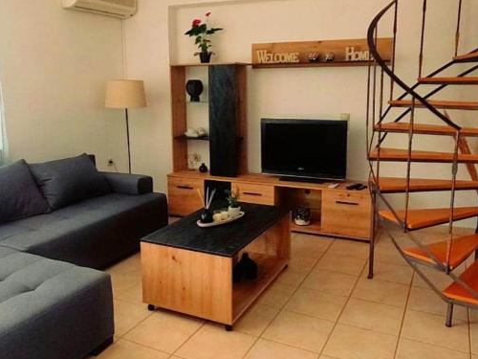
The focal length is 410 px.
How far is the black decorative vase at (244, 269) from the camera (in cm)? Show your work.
Opposite edges: (245, 252), (245, 281)
True size ~ 19.6 cm
Size in the image = 281 - 252 = 29 px
Depth = focal length * true size / size in the image = 410 * 19.6 / 29 = 277.1 cm
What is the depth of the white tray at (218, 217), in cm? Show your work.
Opposite edges: (197, 224), (244, 212)
True size ~ 32.5 cm
Size in the image = sqrt((244 - 197)**2 + (224 - 212)**2) = 49 px
Depth = focal length * true size / size in the image = 410 * 32.5 / 49 = 271.9 cm
